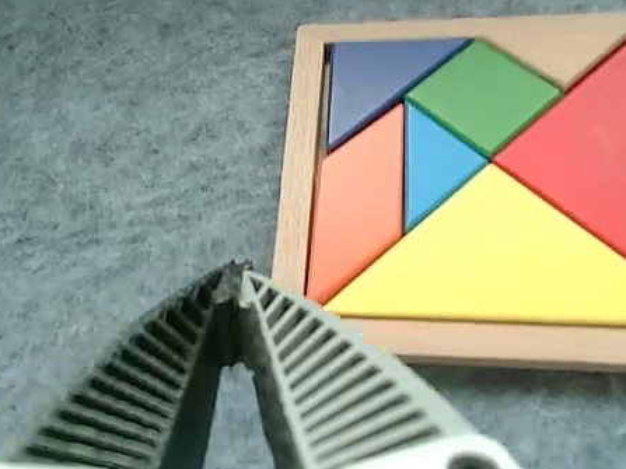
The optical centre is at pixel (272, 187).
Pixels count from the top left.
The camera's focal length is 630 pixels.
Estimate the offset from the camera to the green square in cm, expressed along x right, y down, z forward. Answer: (6.7, -3.0, 20.0)
